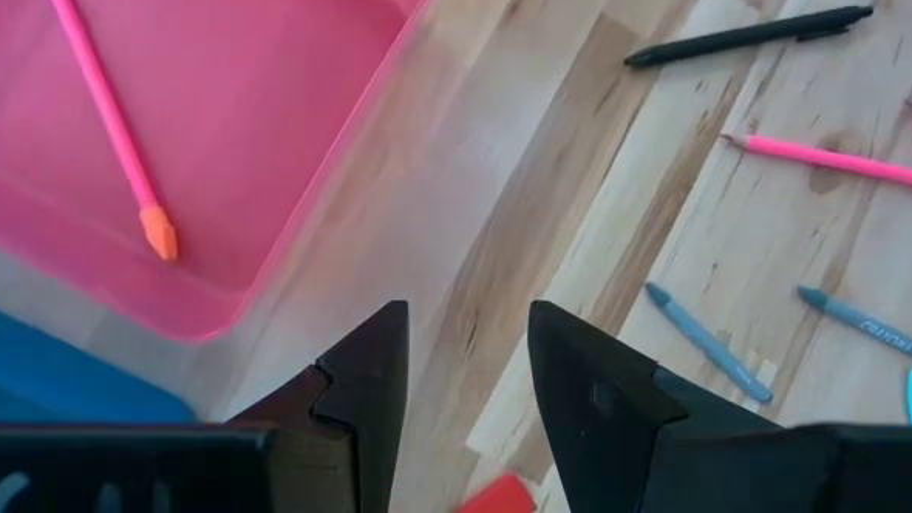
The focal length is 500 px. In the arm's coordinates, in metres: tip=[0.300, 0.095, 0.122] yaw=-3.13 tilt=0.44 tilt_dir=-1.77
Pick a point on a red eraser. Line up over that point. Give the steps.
Red eraser: at (501, 489)
Spot straight below the gripper: (426, 301)
Gap right in the image ≈ 0.036 m
Gap up in the image ≈ -0.092 m
Image right, in the arm's axes = (cos(yaw), sin(yaw)) = (cos(-3.13), sin(-3.13)) = (-1.000, -0.012)
Image up, in the arm's axes = (-sin(yaw), cos(yaw)) = (0.012, -1.000)
Move = gap right × image right + gap up × image up = 0.036 × (-1.000, -0.012) + (-0.092) × (0.012, -1.000) = (-0.037, 0.092) m
Target = tip + move = (0.300, 0.095) + (-0.037, 0.092) = (0.263, 0.187) m
Distance to move = √((-0.037)² + 0.092²) = 0.099 m
Lined up before the move (within 0.02 m)? 0.099 ≥ 0.02, so no
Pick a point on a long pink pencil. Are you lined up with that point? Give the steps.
Long pink pencil: at (158, 227)
Spot straight below the gripper: (426, 301)
Gap right in the image ≈ -0.123 m
Gap up in the image ≈ 0.034 m
Image right, in the arm's axes = (cos(yaw), sin(yaw)) = (cos(-3.13), sin(-3.13)) = (-1.000, -0.012)
Image up, in the arm's axes = (-sin(yaw), cos(yaw)) = (0.012, -1.000)
Move = gap right × image right + gap up × image up = -0.123 × (-1.000, -0.012) + 0.034 × (0.012, -1.000) = (0.123, -0.033) m
Target = tip + move = (0.300, 0.095) + (0.123, -0.033) = (0.423, 0.062) m
Distance to move = √(0.123² + (-0.033)²) = 0.127 m
Lined up (within 0.02 m)? 0.127 ≥ 0.02, so no
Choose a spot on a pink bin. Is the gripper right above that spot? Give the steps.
Pink bin: at (248, 42)
Spot straight below the gripper: (426, 301)
Gap right in the image ≈ -0.088 m
Gap up in the image ≈ 0.125 m
Image right, in the arm's axes = (cos(yaw), sin(yaw)) = (cos(-3.13), sin(-3.13)) = (-1.000, -0.012)
Image up, in the arm's axes = (-sin(yaw), cos(yaw)) = (0.012, -1.000)
Move = gap right × image right + gap up × image up = -0.088 × (-1.000, -0.012) + 0.125 × (0.012, -1.000) = (0.089, -0.124) m
Target = tip + move = (0.300, 0.095) + (0.089, -0.124) = (0.389, -0.029) m
Distance to move = √(0.089² + (-0.124)²) = 0.153 m
Lined up (within 0.02 m)? 0.153 ≥ 0.02, so no
